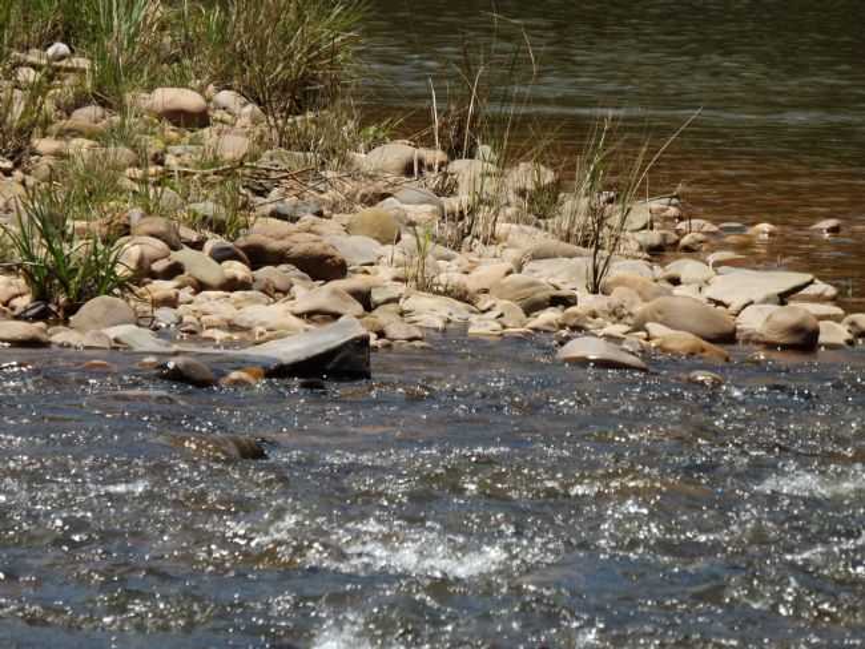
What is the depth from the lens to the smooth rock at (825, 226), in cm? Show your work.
Edge pixels: (809, 227), (841, 225)
True size across the line of sight ~ 21.2 cm
Size in the image = sqrt((841 - 809)**2 + (227 - 225)**2) = 32 px
Focal length ~ 3110 px
Depth = focal length * true size / size in the image = 3110 * 21.2 / 32 = 2060.4 cm
